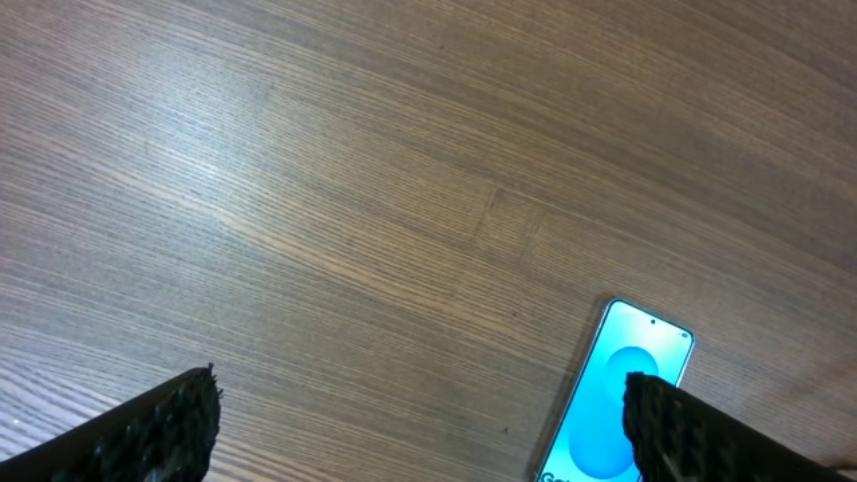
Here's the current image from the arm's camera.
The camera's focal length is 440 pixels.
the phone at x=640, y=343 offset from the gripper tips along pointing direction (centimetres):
17.2
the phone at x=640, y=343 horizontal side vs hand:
right
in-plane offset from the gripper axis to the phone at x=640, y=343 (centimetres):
14.9 right, 12.6 down
